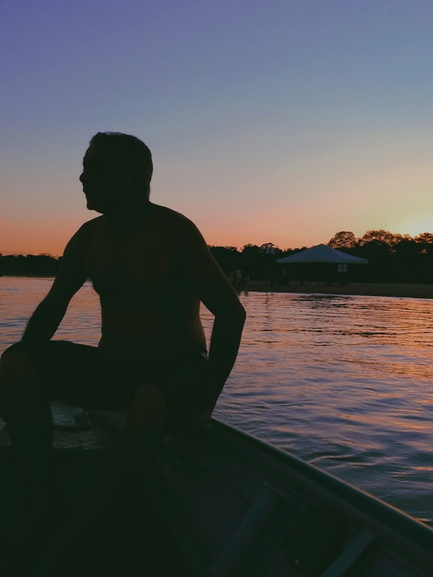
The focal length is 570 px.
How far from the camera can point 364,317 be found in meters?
20.6

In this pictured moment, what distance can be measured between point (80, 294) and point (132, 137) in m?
37.7

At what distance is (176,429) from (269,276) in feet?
208

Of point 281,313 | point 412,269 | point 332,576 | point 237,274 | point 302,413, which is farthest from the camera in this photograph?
point 412,269

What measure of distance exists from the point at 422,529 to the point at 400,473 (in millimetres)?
2979

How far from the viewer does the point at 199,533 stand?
2.05 meters

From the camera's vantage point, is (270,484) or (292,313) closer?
(270,484)

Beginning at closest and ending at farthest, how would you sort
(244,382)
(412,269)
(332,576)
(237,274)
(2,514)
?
(332,576) < (2,514) < (244,382) < (237,274) < (412,269)

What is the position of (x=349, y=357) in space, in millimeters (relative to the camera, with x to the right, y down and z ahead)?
(2455, 1281, 10456)

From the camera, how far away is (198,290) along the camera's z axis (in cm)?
203

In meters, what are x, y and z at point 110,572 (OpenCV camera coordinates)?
(-0.38, 1.02, 2.11)

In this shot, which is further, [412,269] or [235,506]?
[412,269]

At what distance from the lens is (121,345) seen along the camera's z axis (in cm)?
217

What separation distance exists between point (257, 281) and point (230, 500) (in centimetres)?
5924

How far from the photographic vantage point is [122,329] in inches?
85.6

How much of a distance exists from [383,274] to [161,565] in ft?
210

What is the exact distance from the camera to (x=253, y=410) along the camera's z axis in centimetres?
602

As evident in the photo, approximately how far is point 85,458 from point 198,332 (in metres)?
0.74

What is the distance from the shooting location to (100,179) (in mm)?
2110

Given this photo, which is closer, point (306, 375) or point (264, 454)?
point (264, 454)

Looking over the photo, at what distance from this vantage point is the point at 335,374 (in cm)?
857

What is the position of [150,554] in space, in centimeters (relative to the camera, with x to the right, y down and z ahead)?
(-26, 103, 226)

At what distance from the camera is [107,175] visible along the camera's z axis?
2.10 meters
